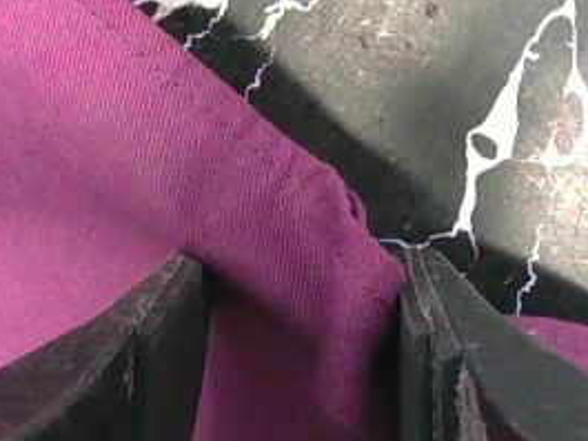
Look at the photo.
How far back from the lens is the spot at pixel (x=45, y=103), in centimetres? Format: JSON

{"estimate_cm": 15.5}

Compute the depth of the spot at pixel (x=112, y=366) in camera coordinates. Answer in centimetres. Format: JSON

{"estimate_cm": 9.2}

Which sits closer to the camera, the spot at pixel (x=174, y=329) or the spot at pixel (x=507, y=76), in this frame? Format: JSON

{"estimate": "spot at pixel (x=174, y=329)"}

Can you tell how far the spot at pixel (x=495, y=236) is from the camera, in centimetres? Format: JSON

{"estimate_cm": 20.2}

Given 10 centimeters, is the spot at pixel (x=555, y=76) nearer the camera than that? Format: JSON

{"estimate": false}

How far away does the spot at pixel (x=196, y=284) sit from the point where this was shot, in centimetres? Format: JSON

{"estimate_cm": 13.0}

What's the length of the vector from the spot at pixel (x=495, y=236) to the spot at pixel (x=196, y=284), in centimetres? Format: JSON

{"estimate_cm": 9.5}

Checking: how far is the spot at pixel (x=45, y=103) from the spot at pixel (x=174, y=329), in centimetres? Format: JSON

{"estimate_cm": 6.1}

